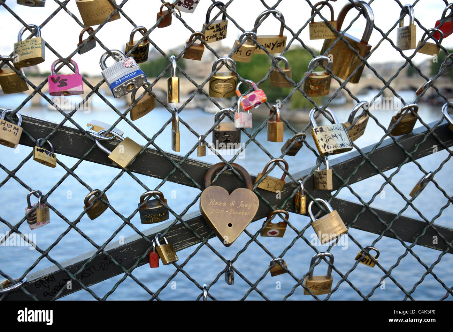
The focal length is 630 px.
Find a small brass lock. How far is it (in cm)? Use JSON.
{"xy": [327, 223], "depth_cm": 68.8}
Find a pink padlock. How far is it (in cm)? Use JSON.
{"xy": [65, 81], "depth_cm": 61.0}
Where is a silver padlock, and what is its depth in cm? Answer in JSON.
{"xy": [122, 74], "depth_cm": 60.7}
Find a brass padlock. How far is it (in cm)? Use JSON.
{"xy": [330, 135], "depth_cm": 67.0}
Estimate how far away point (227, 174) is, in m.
0.692
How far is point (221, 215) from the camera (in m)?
0.673
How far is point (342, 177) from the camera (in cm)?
73.0
